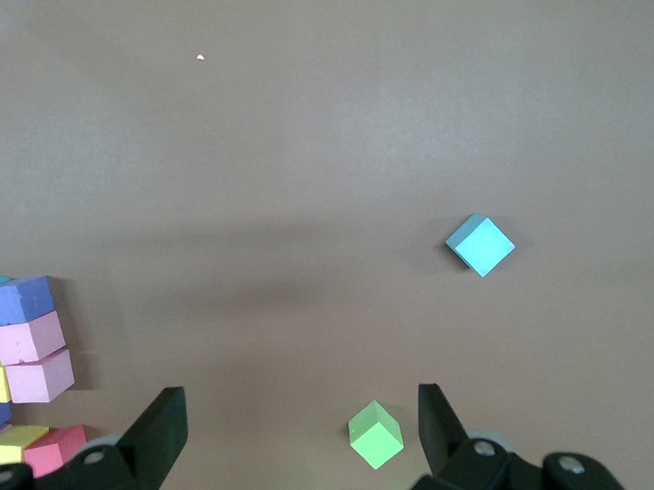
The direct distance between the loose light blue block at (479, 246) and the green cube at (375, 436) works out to 32 cm.
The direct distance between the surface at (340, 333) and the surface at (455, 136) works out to 35 cm.
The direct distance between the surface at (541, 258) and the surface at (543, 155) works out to 15 cm.
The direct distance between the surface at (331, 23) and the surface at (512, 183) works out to 35 cm.
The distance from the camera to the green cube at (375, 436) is 60 cm.
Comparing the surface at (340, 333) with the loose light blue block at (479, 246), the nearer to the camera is the loose light blue block at (479, 246).
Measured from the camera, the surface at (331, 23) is 55 cm away.
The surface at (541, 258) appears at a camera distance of 60 cm.
